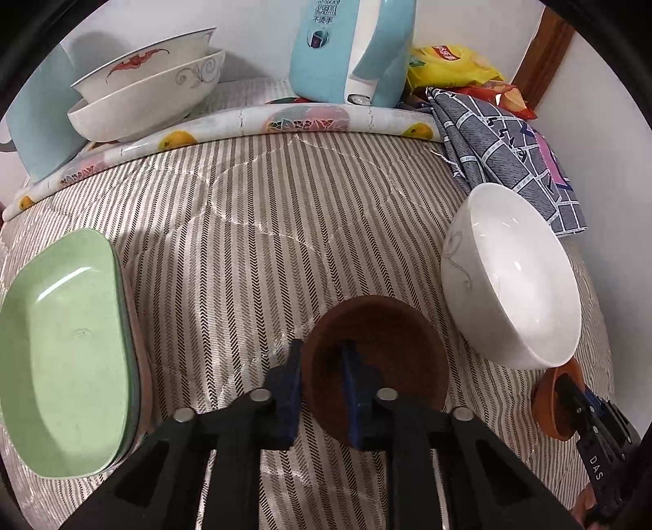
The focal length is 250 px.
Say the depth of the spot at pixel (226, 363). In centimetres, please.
~12.1 cm
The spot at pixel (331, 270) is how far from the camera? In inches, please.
~6.0 in
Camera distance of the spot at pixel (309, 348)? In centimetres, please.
~9.9 cm
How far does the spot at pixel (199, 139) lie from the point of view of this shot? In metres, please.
~0.180 m
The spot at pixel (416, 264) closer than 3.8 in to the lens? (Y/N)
N
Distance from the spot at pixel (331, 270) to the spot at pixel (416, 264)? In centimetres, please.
~6.0 cm
